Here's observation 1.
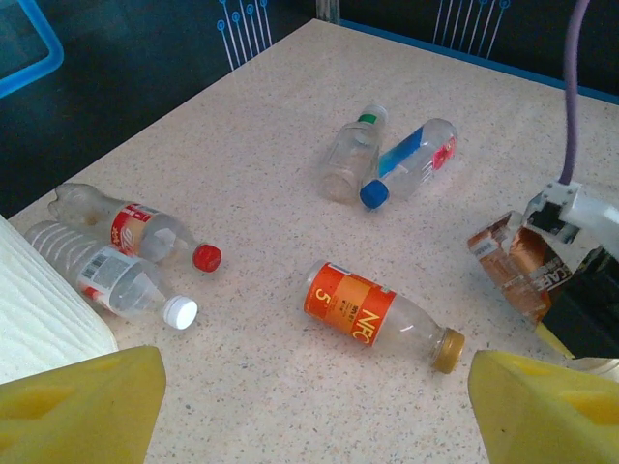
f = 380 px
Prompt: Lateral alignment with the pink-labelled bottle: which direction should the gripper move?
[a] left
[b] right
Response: a

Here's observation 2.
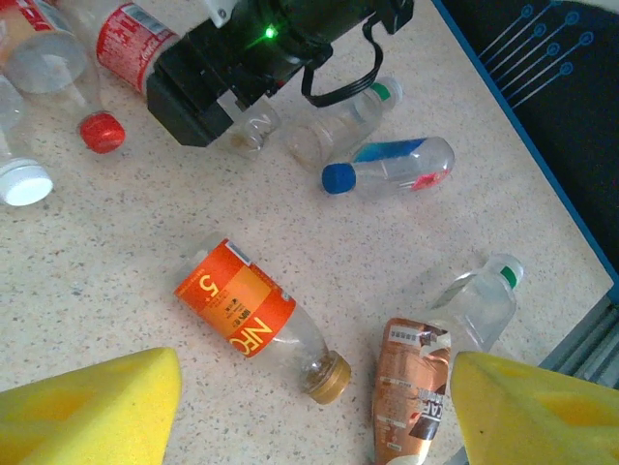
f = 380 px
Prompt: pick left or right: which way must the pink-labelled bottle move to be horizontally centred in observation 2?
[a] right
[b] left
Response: a

